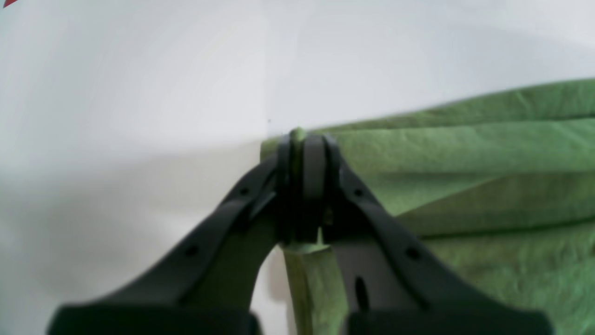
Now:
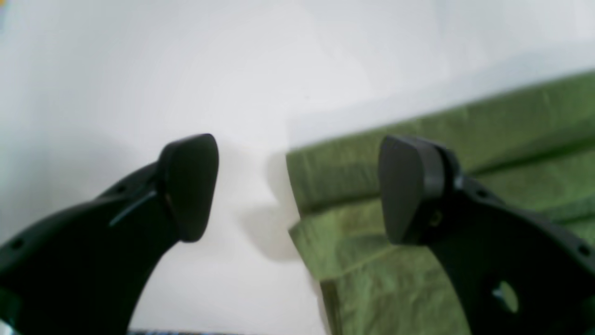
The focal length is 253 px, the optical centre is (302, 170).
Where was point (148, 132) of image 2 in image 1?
[92, 145]
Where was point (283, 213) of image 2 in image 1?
hidden
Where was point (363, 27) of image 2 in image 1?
[327, 55]
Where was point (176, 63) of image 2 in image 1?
[134, 75]
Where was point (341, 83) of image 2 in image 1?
[304, 107]
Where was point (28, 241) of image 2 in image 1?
on the gripper
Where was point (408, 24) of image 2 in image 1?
[369, 56]
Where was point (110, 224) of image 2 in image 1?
on the gripper
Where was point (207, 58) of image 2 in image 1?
[168, 72]
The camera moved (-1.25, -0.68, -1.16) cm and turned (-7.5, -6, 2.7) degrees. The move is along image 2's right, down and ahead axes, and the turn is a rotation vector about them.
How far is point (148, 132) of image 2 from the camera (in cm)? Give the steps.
Same point in image 1: (92, 145)
Lens distortion: small
Without the rotation = (92, 145) rotated by (7.5, 6, -2.7) degrees = (128, 123)
Parallax in x = 128 - 148 = -20 px
Pixels from centre = 128 - 302 = -174 px
Depth = (focal length * move right - pixels from centre * move ahead) / parallax = (253 * (-1.25) - (-174) * (-1.16)) / (-20) = (-316.25 - 201.84) / (-20) = -518.09 / (-20) = 25.9 cm
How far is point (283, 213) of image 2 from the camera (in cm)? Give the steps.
Same point in image 1: hidden, so can't triangulate
Depth by eye: about 22.6 cm
